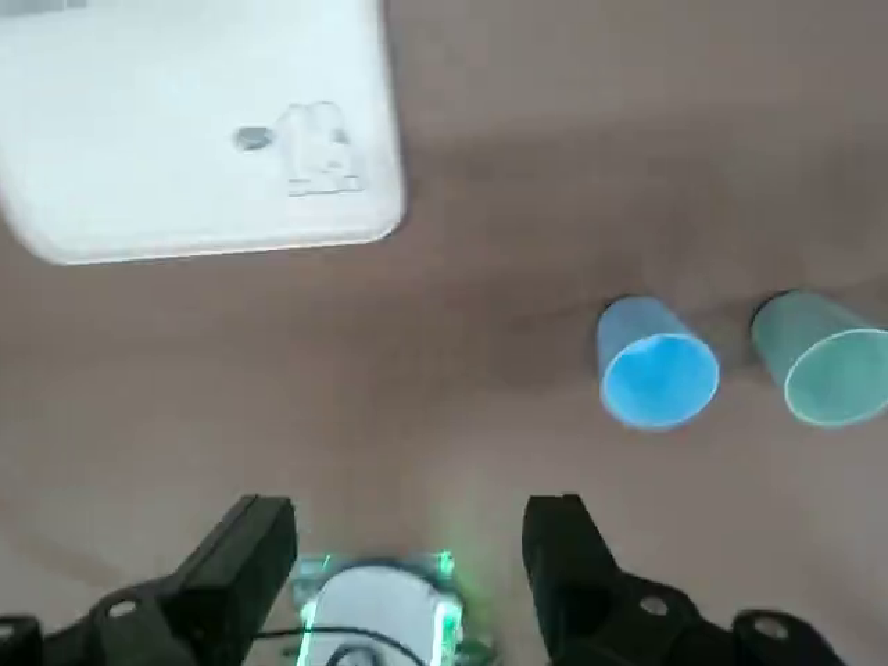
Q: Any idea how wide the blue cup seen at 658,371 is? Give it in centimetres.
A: Maybe 9.4 cm.
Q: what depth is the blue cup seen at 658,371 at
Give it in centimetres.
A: Approximately 40.6 cm.
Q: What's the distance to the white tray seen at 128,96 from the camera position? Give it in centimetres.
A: The white tray seen at 128,96 sits about 36.8 cm away.
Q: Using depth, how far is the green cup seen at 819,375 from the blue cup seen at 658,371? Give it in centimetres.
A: Roughly 11.5 cm in a straight line.
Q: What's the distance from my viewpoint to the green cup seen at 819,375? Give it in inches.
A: It's about 15.4 in away.
